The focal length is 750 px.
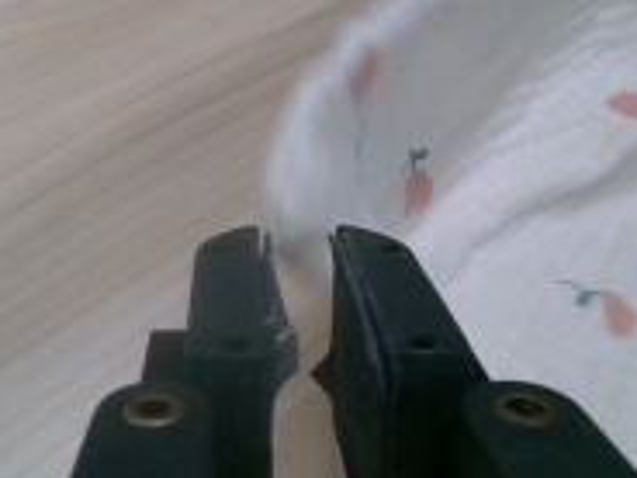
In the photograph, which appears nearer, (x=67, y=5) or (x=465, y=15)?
(x=465, y=15)

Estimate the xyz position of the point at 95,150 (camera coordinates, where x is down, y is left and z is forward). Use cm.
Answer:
(-2.7, 6.9, 22.4)

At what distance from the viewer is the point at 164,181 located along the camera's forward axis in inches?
8.86

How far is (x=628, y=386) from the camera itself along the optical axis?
23.4 centimetres

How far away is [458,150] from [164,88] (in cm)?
9.8

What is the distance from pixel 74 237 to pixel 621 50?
204mm

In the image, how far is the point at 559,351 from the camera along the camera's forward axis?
0.766ft

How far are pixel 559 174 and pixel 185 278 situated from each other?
134 millimetres

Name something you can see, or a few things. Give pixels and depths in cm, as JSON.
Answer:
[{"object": "cloth", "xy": [604, 157], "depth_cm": 27.0}]

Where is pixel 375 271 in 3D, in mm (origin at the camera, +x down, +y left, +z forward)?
(4, -7, 98)

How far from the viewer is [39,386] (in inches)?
6.95

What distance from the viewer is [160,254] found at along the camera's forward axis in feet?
0.687

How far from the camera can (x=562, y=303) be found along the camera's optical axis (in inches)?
9.63

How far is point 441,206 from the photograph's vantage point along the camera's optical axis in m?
0.243

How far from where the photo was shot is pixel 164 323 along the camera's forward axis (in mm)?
197

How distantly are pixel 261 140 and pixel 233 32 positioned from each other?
5.3cm

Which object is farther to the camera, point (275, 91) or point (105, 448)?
point (275, 91)

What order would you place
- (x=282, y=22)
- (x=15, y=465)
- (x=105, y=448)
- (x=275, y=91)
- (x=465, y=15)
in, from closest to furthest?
(x=105, y=448)
(x=15, y=465)
(x=465, y=15)
(x=275, y=91)
(x=282, y=22)
